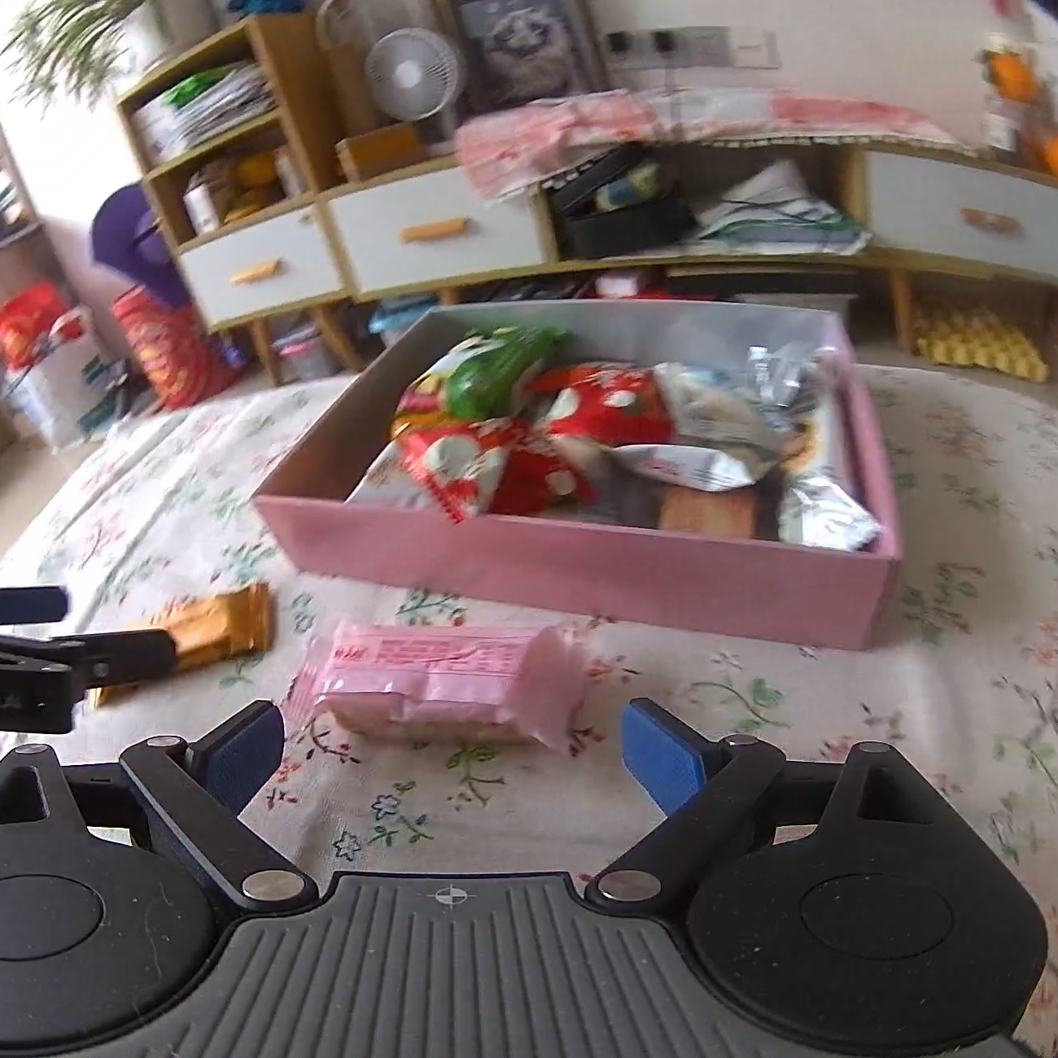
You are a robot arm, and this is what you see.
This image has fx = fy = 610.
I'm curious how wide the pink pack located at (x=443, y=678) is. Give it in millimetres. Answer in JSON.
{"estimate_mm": 37}
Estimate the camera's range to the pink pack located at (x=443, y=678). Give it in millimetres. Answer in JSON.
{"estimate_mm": 184}
